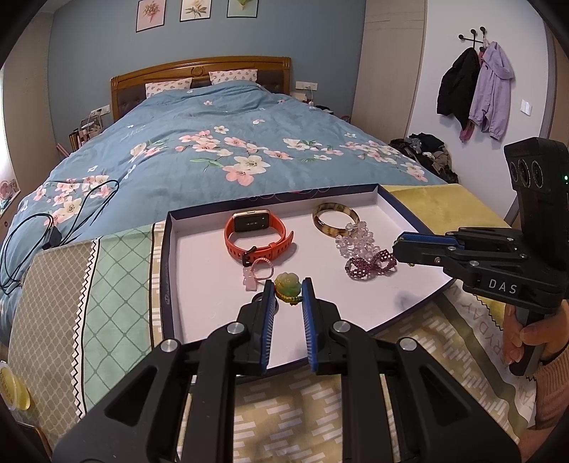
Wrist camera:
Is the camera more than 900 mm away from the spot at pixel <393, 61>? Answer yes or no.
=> Yes
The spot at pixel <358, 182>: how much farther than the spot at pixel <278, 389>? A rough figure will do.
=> ~408 mm
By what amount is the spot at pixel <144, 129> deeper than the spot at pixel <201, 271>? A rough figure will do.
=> ~534 mm
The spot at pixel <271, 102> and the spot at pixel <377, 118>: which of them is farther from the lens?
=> The spot at pixel <377, 118>
